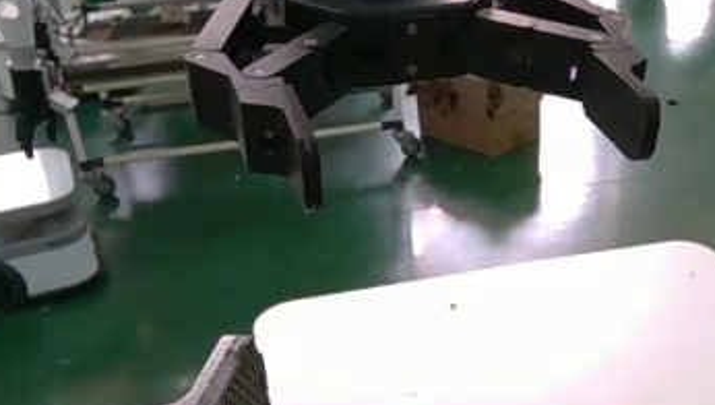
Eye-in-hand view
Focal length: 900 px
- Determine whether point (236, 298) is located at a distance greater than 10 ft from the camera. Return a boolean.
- False
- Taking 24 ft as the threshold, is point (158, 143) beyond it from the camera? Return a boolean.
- False
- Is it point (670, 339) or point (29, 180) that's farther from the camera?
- Point (29, 180).
